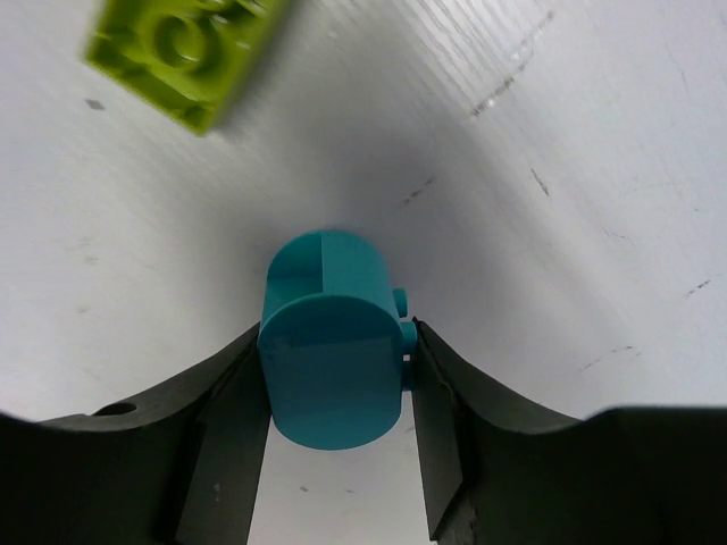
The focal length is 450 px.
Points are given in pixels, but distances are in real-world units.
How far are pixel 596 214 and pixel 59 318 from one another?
0.645ft

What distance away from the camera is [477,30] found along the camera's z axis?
0.120 metres

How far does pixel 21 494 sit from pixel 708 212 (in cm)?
18.5

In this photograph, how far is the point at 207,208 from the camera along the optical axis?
145 mm

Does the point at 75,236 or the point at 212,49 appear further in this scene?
the point at 75,236

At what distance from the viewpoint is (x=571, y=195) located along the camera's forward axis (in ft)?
0.471

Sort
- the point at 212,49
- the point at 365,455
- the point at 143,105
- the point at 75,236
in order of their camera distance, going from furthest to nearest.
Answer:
the point at 365,455 → the point at 75,236 → the point at 143,105 → the point at 212,49

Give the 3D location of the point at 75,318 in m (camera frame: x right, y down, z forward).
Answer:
(-0.109, 0.015, 0.166)

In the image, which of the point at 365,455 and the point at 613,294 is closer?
the point at 613,294

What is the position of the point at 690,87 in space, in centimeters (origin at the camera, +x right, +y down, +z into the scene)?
(9.5, -5.6, 12.8)

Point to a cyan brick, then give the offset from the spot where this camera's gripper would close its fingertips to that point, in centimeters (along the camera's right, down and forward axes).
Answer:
(329, 362), offset (-0.3, 0.6, -2.7)

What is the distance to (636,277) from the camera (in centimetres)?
15.9

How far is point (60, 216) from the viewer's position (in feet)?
0.479

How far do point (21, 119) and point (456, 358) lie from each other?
143 millimetres

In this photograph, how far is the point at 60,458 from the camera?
43 millimetres

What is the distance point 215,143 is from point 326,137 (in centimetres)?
3.4

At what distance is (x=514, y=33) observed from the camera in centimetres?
12.1

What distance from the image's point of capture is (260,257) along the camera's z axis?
0.505 feet
